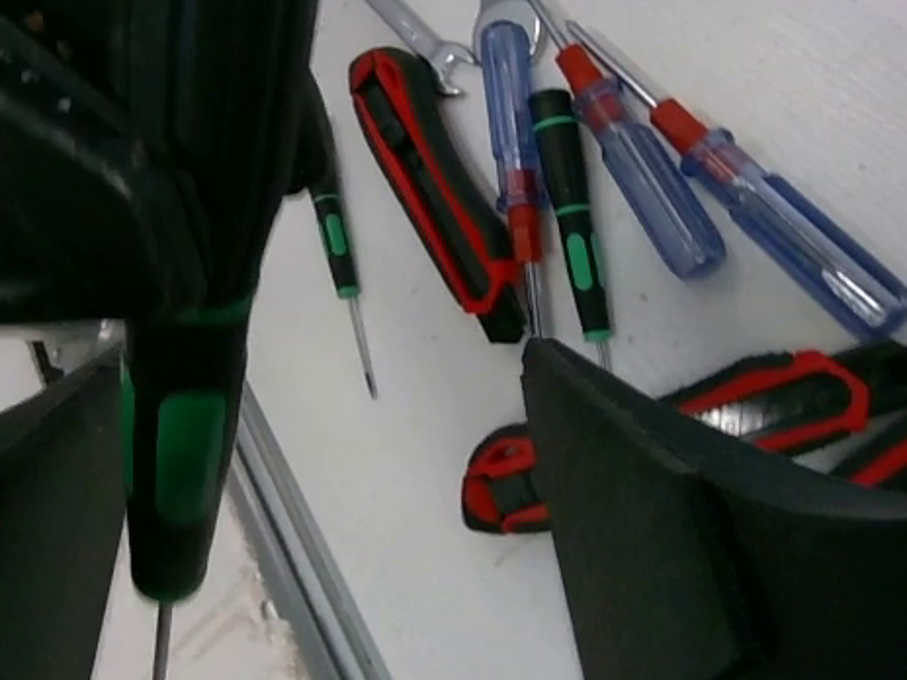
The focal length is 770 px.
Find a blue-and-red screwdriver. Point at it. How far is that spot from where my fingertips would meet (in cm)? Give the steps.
Where the fingertips would meet: pixel (331, 358), depth ~ 14.9 cm
Blue-and-red screwdriver: pixel (837, 272), depth ~ 23.3 cm
Forward = object depth - fingertip depth = 23.3 - 14.9 = 8.4 cm
Right of the fingertips ~ 15.4 cm
Down from the fingertips ~ -1.3 cm
Total distance = sqrt(forward**2 + right**2 + down**2) = sqrt(8.4**2 + 15.4**2 + (-1.3)**2) = 17.6 cm
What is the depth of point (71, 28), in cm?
8.3
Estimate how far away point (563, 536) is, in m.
0.12
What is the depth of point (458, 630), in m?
0.30
